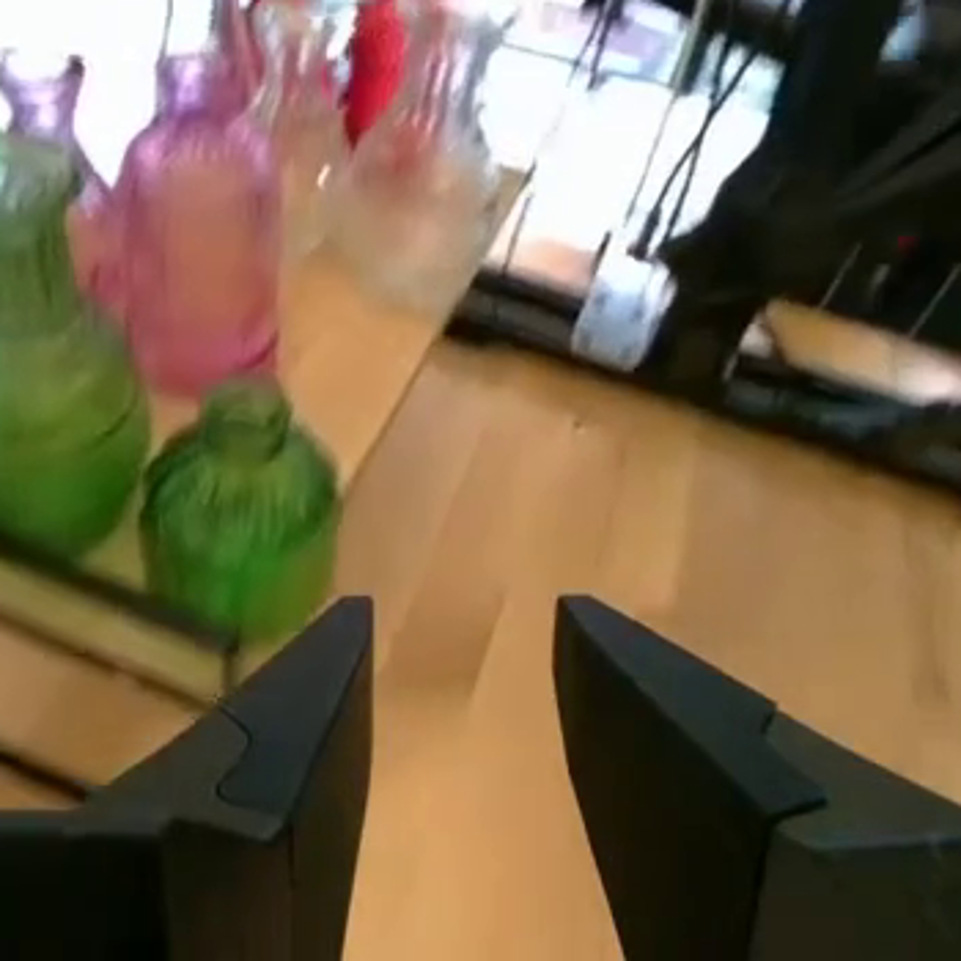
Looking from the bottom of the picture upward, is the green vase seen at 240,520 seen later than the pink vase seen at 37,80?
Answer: no
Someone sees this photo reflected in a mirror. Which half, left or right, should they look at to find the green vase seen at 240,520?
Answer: right
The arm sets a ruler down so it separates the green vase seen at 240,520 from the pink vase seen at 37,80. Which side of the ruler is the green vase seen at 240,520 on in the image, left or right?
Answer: right
